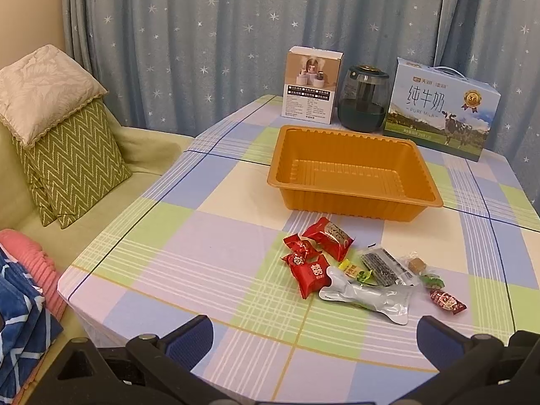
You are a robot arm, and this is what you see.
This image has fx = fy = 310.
**which is smaller irl, the orange tray @ (345, 173) or the red packet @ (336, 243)**
red packet

**Which 3D move takes the red packet @ (336, 243) to the orange tray @ (345, 173), stated as camera left/right, up/down and forward/back distances? In inches, please. No need to be exact.**
1 to the right, then 5 up, then 7 forward

